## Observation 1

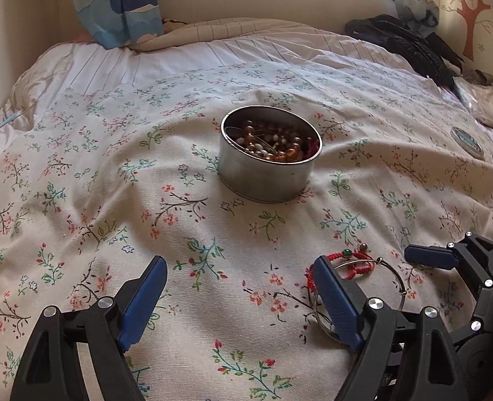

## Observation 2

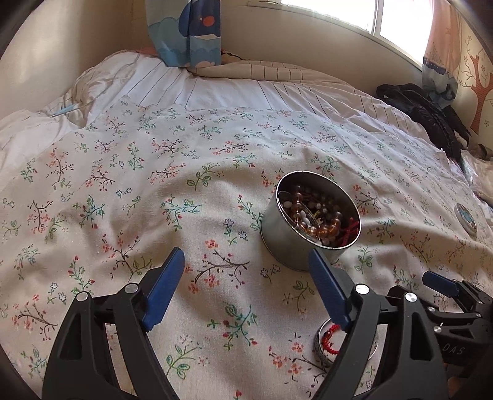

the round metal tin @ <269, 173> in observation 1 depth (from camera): 175 mm
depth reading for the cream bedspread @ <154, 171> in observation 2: 243 mm
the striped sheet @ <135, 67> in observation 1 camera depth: 511 mm
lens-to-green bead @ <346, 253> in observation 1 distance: 160 mm
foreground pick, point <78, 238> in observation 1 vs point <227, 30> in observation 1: point <78, 238> in observation 1
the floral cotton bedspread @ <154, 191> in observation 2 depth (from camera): 203 mm
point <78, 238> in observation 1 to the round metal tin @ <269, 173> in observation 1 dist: 198 mm
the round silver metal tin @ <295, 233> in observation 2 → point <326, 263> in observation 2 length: 54 mm
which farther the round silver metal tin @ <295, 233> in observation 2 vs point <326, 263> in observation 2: the round silver metal tin @ <295, 233> in observation 2
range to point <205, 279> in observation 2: 140 mm
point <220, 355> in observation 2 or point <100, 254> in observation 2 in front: point <220, 355> in observation 2
